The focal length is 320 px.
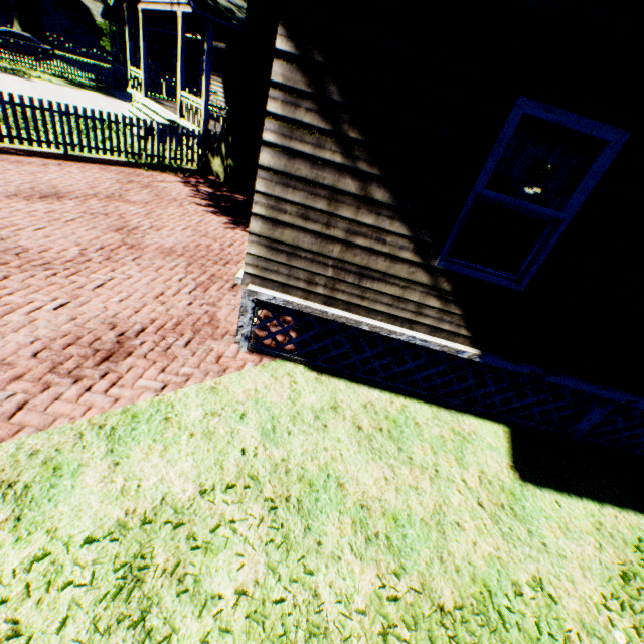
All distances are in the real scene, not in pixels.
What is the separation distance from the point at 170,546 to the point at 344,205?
338cm

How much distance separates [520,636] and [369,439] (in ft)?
6.55

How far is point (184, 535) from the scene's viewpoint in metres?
2.59

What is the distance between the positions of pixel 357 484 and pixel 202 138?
40.6 ft

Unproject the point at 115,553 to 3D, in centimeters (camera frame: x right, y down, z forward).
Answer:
(-153, 171, 238)

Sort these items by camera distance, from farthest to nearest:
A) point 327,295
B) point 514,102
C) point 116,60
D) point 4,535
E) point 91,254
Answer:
point 116,60 → point 91,254 → point 327,295 → point 514,102 → point 4,535

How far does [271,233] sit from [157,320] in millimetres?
2245

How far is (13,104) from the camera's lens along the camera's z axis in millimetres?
8266

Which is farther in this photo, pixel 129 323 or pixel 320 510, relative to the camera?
pixel 129 323

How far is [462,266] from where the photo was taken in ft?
11.8

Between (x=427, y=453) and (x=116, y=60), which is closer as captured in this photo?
(x=427, y=453)

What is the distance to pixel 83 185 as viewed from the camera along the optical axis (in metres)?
7.83

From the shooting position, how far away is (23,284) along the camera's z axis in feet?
14.6

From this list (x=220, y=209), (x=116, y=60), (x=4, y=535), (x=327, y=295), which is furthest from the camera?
(x=116, y=60)

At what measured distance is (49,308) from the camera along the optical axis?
4219mm

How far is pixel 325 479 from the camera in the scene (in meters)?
3.30

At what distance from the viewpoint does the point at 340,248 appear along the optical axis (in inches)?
141

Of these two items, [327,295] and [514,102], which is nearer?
[514,102]

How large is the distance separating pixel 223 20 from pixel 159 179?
5.58 meters

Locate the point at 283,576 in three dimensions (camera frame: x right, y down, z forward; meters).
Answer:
(-0.31, 2.01, 2.55)

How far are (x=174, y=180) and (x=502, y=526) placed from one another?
448 inches

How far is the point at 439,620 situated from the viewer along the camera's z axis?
2.55 meters

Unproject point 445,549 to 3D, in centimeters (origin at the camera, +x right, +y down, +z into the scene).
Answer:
(116, 215, 304)
